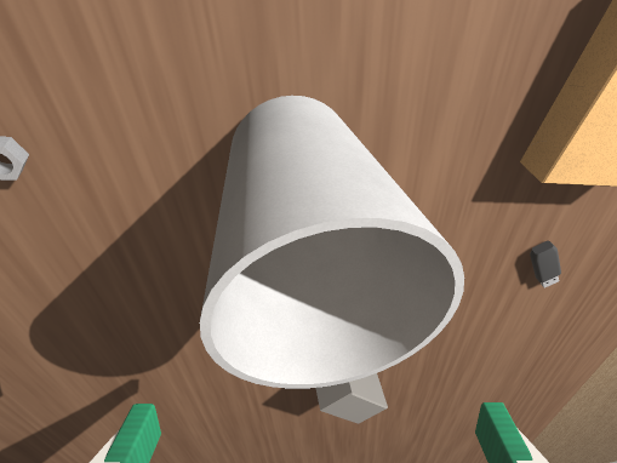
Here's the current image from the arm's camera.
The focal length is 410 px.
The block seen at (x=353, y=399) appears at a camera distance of 30.1 cm.
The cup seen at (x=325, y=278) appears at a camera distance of 18.3 cm.
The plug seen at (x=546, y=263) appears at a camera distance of 28.5 cm.
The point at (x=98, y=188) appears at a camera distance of 19.7 cm.
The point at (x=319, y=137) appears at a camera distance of 14.4 cm.
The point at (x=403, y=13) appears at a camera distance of 17.0 cm.
